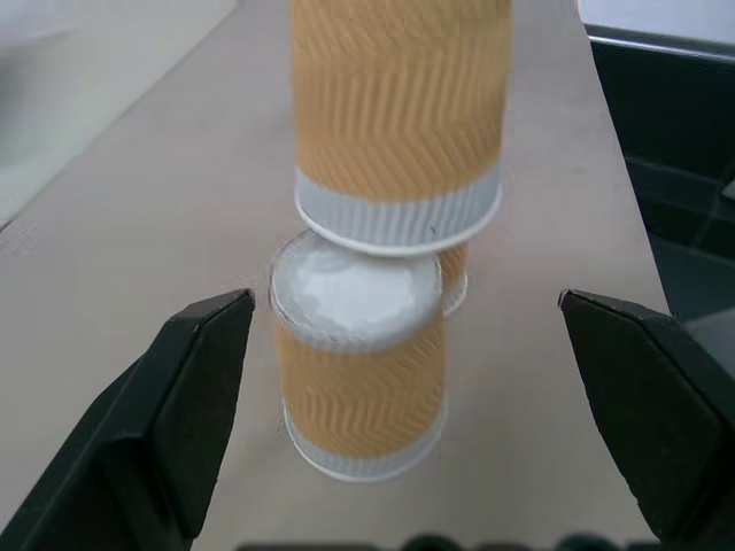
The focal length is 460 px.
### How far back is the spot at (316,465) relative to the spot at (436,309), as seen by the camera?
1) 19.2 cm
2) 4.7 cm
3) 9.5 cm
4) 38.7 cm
2

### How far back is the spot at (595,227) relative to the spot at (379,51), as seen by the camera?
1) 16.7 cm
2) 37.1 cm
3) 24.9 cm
1

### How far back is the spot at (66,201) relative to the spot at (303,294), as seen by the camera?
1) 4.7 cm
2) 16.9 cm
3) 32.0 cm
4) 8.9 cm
2

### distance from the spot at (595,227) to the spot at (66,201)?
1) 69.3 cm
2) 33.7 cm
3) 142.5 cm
2

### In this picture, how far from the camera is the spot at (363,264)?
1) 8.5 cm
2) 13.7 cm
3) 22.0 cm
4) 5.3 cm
2

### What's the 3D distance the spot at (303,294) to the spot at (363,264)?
2.0 cm

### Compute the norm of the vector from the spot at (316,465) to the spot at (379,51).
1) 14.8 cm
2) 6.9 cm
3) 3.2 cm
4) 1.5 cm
1

